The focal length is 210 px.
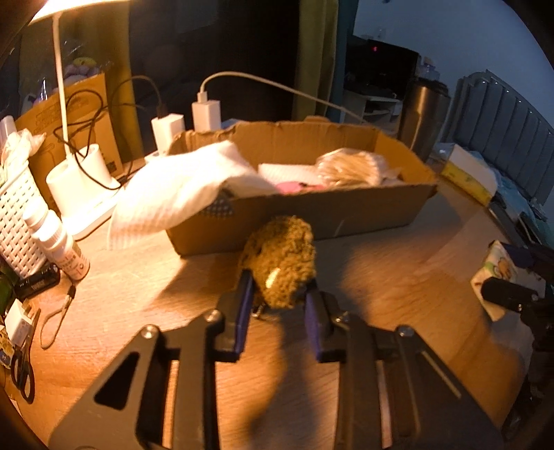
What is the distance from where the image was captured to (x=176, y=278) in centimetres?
16.1

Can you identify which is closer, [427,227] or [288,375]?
[288,375]

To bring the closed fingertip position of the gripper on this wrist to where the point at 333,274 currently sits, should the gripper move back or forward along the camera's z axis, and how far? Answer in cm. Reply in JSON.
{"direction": "forward", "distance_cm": 4.1}

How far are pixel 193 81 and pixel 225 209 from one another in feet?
2.287

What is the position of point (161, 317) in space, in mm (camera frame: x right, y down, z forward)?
(-88, 72, 134)

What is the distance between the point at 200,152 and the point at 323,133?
0.604ft

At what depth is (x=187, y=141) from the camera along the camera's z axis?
0.693 feet

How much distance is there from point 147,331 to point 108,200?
9.01 inches

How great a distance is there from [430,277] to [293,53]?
94.5 cm

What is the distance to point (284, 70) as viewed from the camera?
29.52 inches

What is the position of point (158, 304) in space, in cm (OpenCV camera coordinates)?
(-9.3, 6.4, 14.2)

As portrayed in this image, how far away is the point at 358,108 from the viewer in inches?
37.76

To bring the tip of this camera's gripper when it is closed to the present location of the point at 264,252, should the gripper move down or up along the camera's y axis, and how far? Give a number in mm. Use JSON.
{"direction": "up", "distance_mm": 19}

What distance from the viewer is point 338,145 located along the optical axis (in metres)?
0.254

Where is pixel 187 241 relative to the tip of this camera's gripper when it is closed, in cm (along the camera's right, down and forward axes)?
(-6.9, -2.1, 2.6)

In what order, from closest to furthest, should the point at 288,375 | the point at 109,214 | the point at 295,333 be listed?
the point at 288,375 < the point at 295,333 < the point at 109,214

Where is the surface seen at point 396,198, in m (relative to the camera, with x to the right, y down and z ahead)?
(0.107, -0.023, 0.164)

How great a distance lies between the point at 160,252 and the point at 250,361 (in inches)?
4.97

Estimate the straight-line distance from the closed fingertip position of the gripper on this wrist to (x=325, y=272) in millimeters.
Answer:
60

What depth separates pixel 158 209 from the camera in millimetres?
95

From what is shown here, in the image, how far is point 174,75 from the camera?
0.496 meters

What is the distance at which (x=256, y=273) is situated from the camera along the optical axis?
0.108 meters

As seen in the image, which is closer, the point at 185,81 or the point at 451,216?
the point at 451,216

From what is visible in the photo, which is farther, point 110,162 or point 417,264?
point 110,162

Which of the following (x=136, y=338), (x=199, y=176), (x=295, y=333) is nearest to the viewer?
(x=136, y=338)

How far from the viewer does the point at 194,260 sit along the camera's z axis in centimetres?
17.5

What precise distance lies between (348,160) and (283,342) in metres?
0.183
